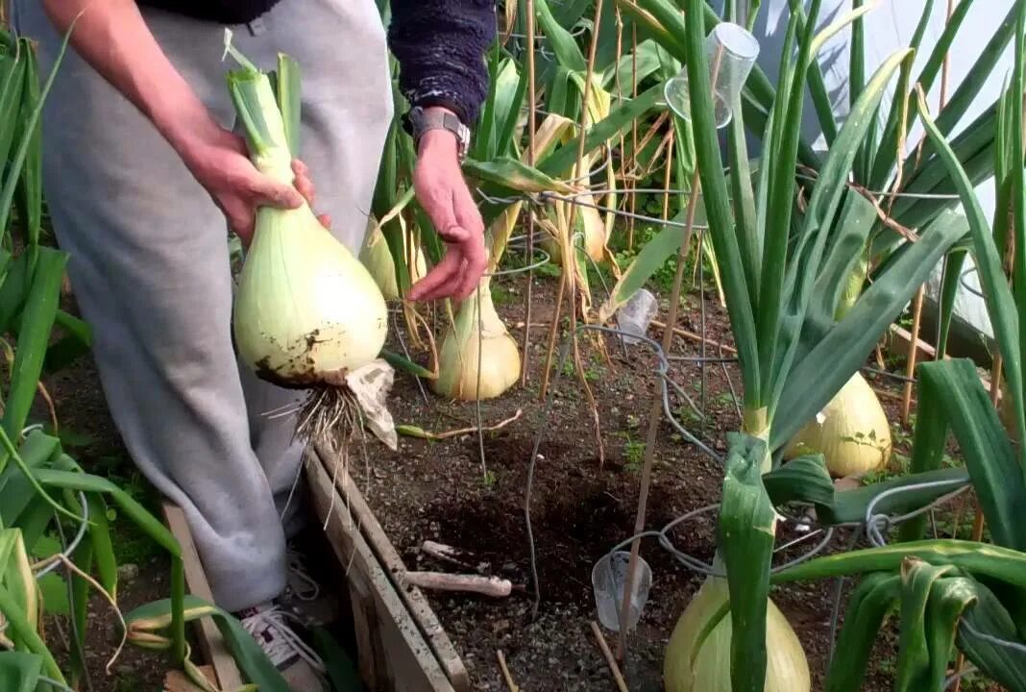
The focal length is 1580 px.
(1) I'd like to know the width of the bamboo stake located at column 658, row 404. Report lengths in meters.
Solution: 0.01 m
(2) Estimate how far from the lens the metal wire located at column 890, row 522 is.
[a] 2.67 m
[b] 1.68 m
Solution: b
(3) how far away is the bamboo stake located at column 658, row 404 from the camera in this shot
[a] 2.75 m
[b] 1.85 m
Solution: b
